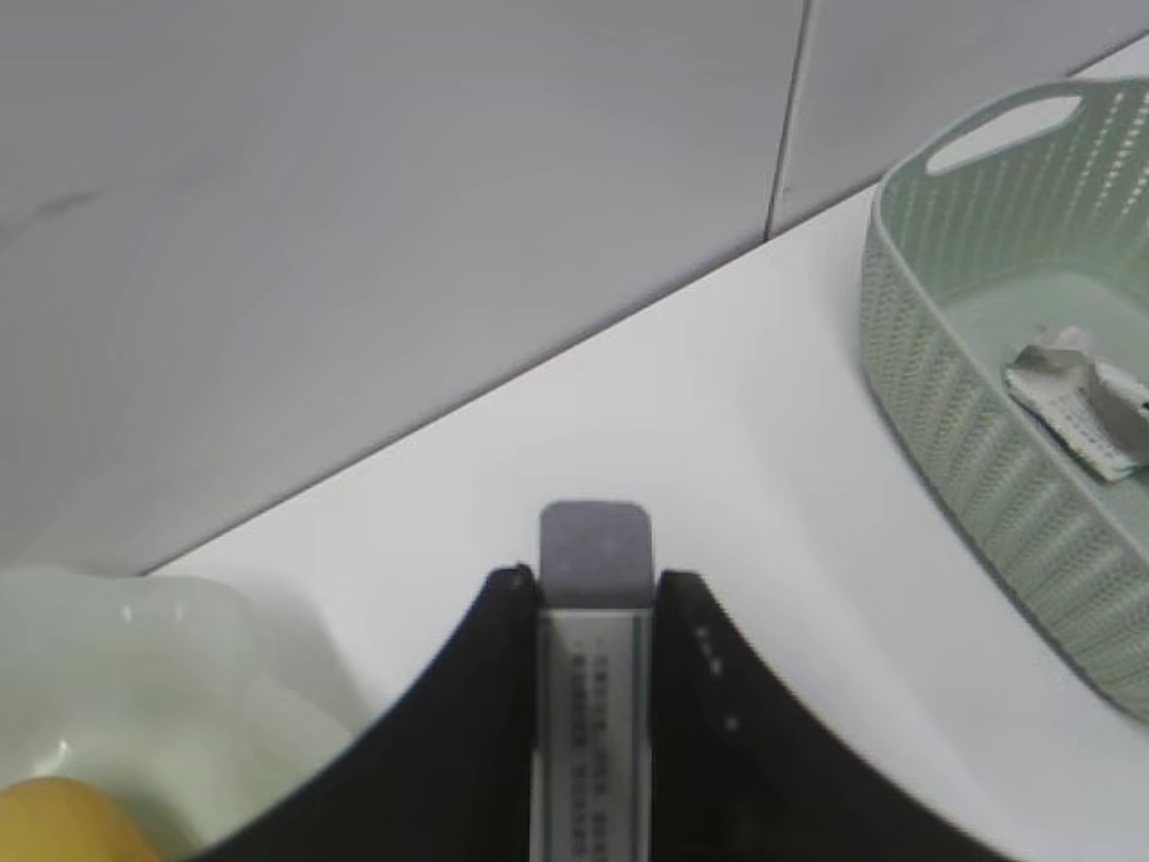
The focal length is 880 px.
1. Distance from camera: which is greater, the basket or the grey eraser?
the basket
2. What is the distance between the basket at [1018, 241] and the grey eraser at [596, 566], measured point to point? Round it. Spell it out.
thirty-three centimetres
